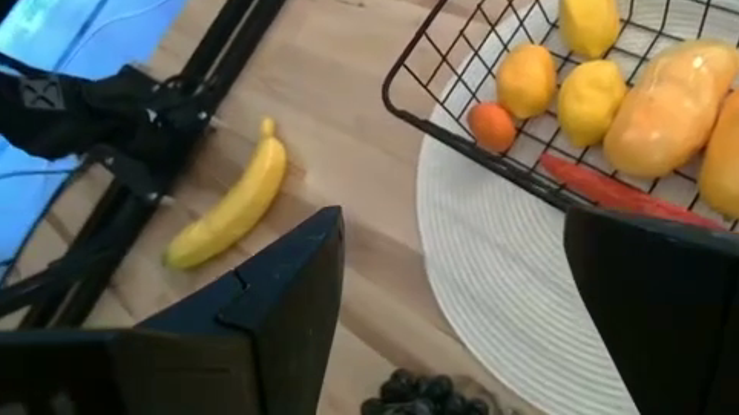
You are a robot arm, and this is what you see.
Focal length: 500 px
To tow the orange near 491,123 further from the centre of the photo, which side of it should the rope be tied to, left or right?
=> Right.
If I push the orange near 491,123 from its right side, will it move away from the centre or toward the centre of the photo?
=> Toward the centre.
